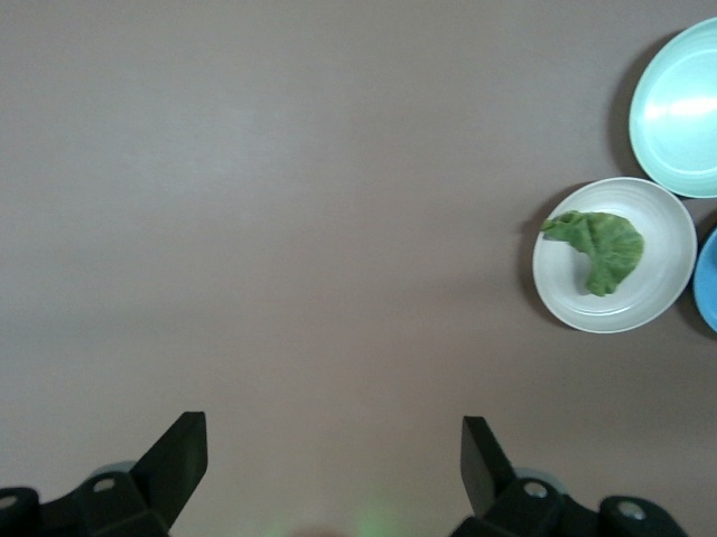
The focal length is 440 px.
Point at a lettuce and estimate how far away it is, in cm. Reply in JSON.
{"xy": [599, 248], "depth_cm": 54.1}
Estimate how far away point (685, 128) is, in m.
0.518
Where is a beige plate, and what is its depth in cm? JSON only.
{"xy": [661, 293], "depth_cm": 55.4}
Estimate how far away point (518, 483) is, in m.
0.108
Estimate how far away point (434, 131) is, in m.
0.536
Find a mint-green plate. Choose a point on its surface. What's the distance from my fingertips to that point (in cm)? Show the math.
Where the fingertips would meet: at (334, 437), depth ≈ 16.4 cm
Mint-green plate: at (682, 111), depth ≈ 51.4 cm
Forward = object depth − fingertip depth = 51.4 − 16.4 = 35.0 cm
Right of the fingertips ≈ 39.3 cm
Down from the fingertips ≈ -25.6 cm
Distance = √(forward² + right² + down²) = √(35.0² + 39.3² + (-25.6)²) = 58.5 cm
